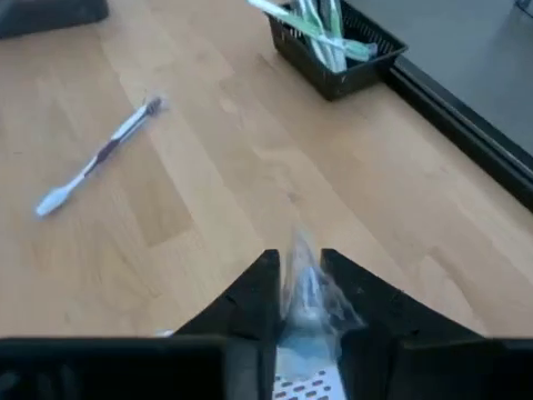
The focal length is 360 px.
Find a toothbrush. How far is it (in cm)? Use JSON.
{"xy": [56, 198], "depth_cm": 34.5}
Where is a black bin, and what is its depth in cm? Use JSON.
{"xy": [3, 18], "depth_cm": 48.6}
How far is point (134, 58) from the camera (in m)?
0.482
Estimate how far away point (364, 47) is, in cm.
41.4
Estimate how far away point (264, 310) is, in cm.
6.6
